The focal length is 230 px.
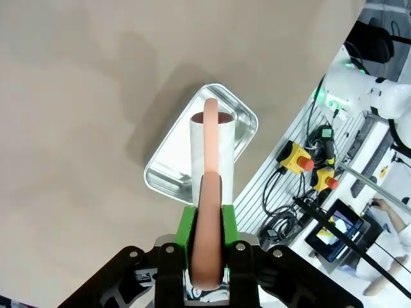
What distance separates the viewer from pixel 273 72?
0.407 meters

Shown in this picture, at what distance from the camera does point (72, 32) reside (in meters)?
0.252

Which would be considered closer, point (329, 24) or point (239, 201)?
point (329, 24)

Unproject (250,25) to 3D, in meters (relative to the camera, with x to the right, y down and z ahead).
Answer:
(0.077, -0.225, 0.349)

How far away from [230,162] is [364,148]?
36.63 inches

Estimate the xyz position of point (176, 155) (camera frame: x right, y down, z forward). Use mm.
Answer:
(-48, -5, 400)

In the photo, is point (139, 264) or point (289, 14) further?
point (289, 14)

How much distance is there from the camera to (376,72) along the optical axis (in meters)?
1.600

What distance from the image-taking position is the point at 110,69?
29.8cm

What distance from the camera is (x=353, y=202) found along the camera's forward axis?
1056 millimetres

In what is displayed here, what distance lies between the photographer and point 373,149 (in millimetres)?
913

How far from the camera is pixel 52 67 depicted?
26.1 cm

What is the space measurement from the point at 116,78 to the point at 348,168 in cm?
92.4

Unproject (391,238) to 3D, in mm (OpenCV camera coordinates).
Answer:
(1342, 586, 1221)

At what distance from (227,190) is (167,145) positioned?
0.184 m

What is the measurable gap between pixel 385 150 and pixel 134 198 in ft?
4.027

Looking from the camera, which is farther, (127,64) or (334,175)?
(334,175)

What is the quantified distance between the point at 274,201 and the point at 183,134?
540 millimetres

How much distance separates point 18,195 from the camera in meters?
0.307

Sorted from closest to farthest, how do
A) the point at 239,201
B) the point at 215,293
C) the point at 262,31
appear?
the point at 262,31, the point at 215,293, the point at 239,201

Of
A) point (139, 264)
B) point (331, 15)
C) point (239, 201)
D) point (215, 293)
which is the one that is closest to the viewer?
point (139, 264)

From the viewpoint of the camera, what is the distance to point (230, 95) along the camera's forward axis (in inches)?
13.27

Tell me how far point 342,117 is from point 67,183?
857 mm
